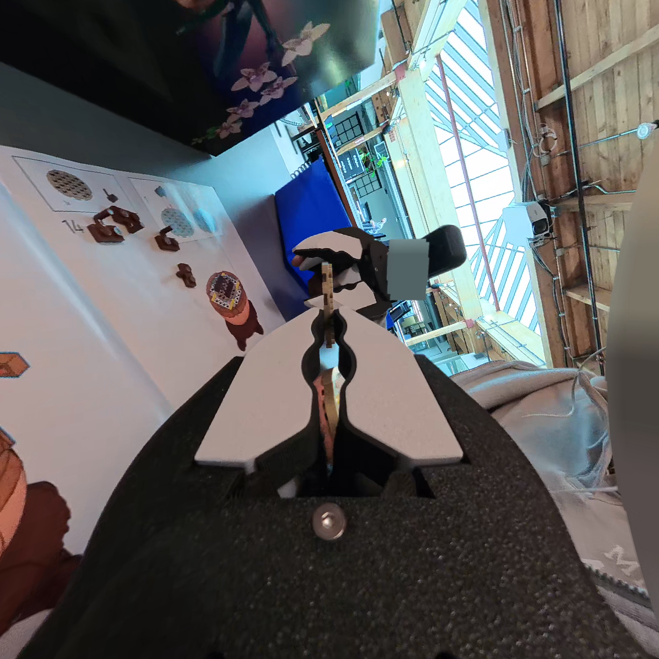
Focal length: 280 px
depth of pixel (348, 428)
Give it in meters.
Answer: About 0.071 meters.
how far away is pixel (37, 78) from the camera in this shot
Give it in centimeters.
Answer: About 14.0 centimeters.
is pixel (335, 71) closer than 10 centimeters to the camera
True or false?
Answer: False.
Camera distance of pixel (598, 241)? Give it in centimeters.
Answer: About 344.0 centimeters.
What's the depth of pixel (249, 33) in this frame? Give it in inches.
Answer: About 6.6 inches.
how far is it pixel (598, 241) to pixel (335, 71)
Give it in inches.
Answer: About 185.1 inches.
